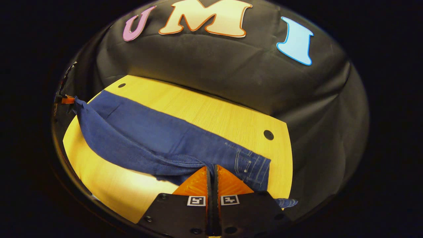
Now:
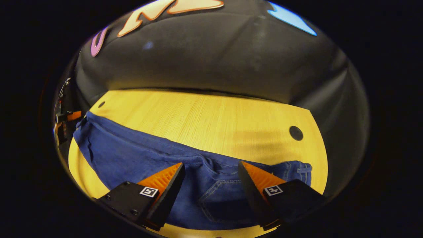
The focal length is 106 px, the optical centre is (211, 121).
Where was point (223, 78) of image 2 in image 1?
[228, 89]
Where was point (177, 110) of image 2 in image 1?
[192, 104]
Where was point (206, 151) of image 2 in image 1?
[209, 131]
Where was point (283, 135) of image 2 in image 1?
[258, 133]
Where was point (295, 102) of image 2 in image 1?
[275, 115]
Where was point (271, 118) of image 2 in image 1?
[253, 122]
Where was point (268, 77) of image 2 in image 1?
[258, 95]
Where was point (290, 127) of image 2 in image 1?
[265, 130]
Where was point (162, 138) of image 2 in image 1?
[181, 119]
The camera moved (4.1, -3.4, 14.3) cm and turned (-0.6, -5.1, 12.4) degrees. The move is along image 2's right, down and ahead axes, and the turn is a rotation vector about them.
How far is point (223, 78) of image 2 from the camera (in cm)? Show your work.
Match in image 1: (228, 89)
Lens distortion: too large to triangulate
Estimated depth ≈ 29.6 cm
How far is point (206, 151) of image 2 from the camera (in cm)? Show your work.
Match in image 1: (209, 131)
Lens distortion: too large to triangulate
Estimated depth ≈ 20.1 cm
